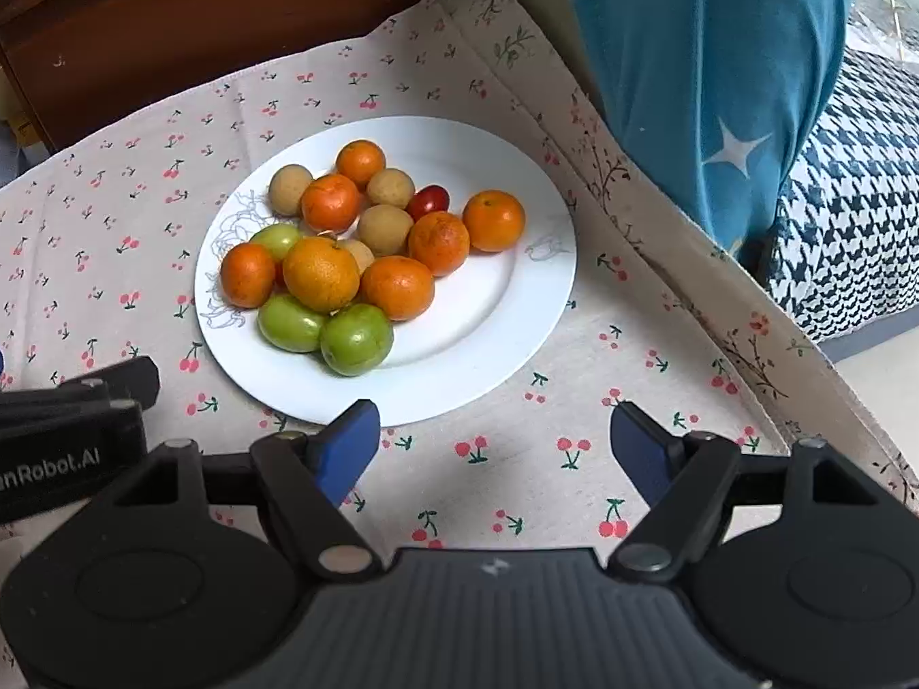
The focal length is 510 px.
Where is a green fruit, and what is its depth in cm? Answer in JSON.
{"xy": [358, 338], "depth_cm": 20.7}
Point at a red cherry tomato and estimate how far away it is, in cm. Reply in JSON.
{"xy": [430, 200], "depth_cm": 26.5}
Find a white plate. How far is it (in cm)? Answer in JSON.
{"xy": [499, 307], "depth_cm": 24.3}
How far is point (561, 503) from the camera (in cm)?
19.9
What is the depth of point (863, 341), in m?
0.49
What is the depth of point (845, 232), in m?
0.27
